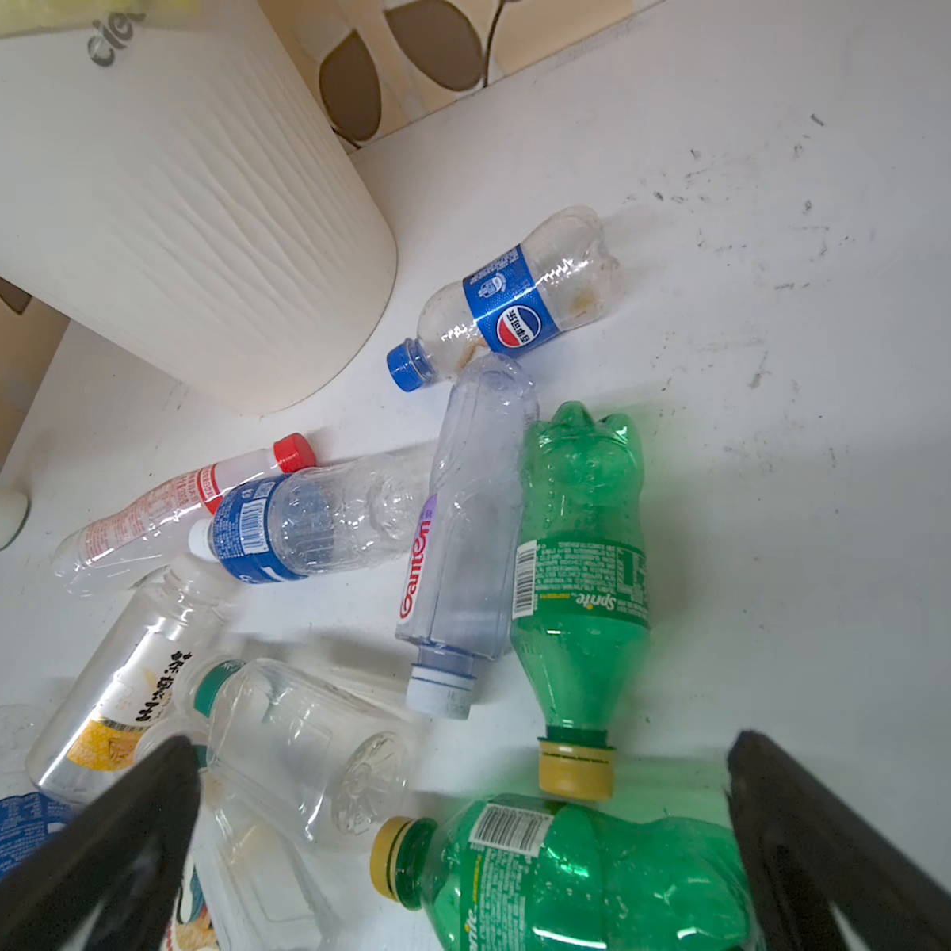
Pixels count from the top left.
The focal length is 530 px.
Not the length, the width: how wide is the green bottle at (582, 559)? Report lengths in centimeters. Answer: Approximately 5.5 centimeters
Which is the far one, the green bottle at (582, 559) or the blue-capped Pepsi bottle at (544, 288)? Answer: The blue-capped Pepsi bottle
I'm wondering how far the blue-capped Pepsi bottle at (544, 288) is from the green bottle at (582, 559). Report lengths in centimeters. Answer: Approximately 15.7 centimeters
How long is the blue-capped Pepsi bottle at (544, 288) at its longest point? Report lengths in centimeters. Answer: Approximately 15.2 centimeters
